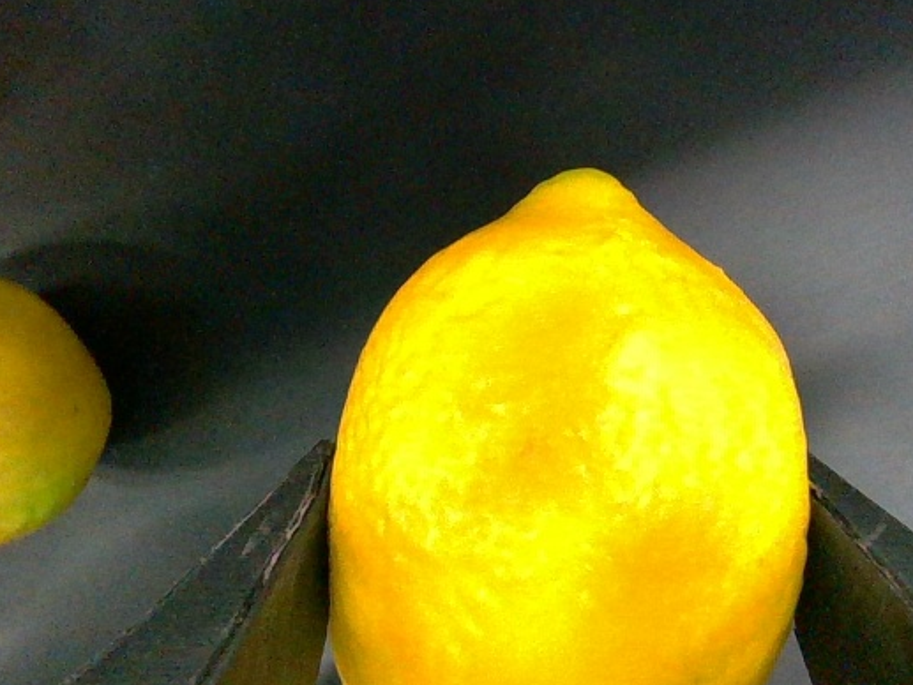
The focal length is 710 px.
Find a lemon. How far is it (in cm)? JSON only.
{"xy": [571, 488], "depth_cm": 6.8}
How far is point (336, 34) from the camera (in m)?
0.19
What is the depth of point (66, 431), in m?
0.17
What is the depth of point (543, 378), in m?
0.07
